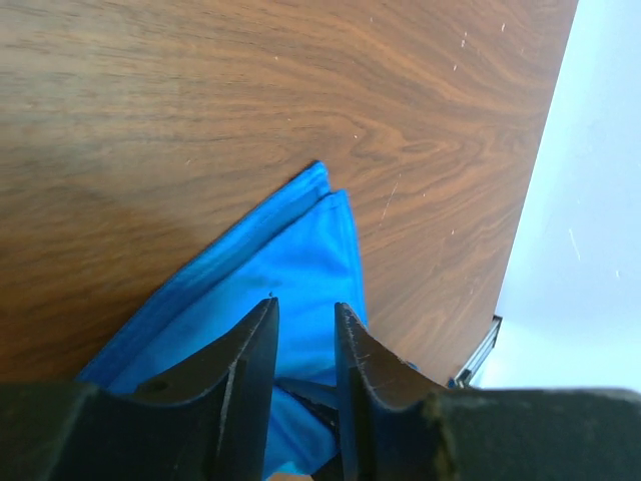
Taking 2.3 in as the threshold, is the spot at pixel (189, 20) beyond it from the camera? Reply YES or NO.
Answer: YES
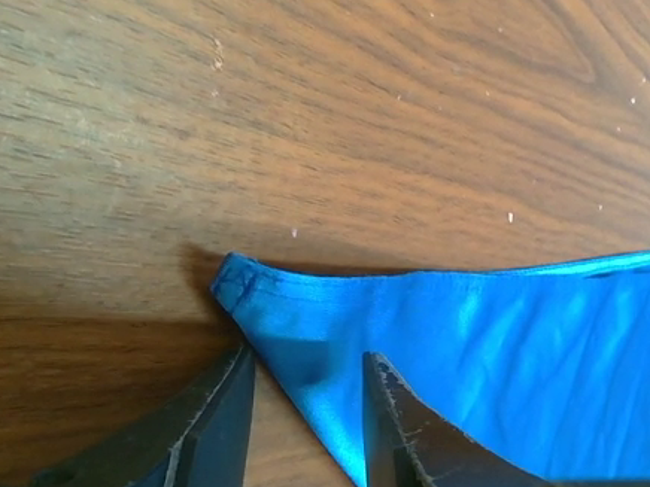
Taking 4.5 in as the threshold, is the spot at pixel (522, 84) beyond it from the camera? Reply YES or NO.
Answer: YES
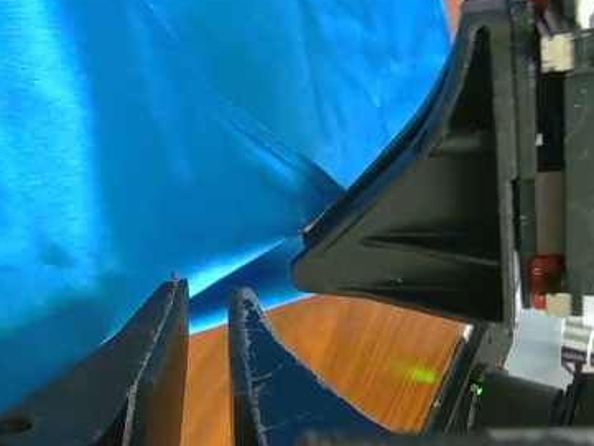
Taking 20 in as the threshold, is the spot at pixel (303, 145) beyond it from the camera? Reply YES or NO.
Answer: NO
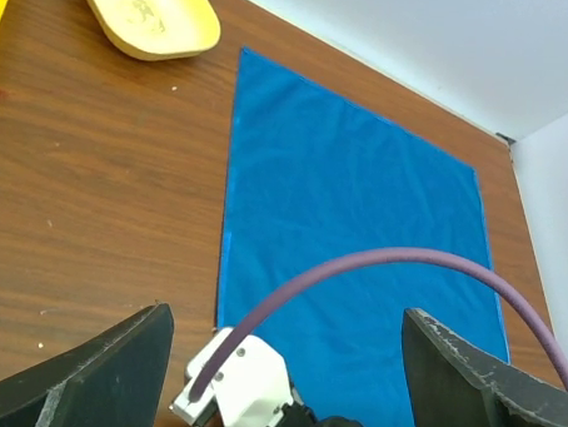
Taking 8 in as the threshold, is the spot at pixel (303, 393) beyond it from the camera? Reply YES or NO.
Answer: YES
